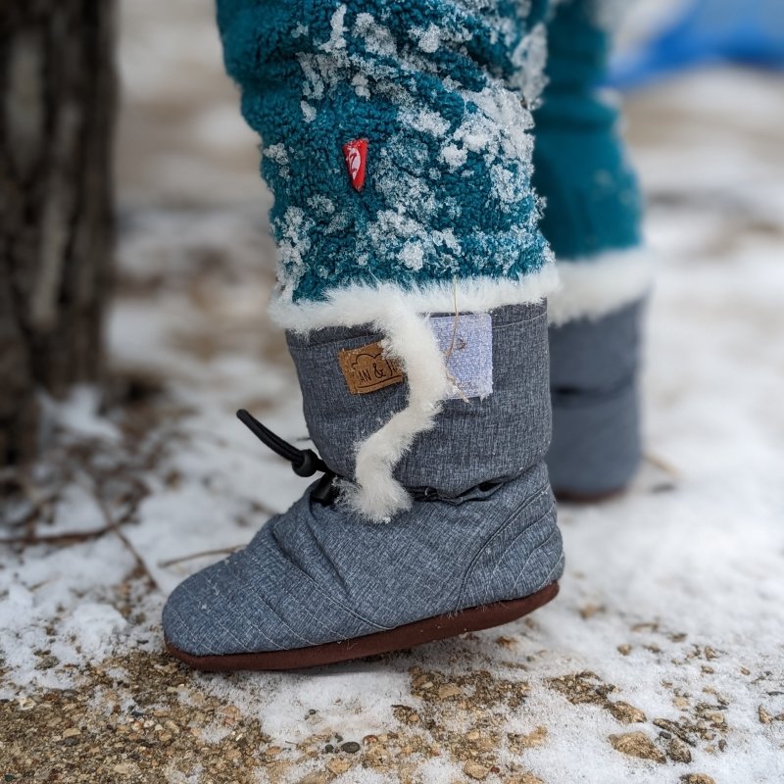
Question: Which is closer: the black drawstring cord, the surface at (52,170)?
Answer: black drawstring cord

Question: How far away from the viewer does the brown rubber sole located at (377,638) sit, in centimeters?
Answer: 48.8

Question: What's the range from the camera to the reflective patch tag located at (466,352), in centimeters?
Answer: 47.5

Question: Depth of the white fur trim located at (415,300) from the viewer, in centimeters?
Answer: 46.8

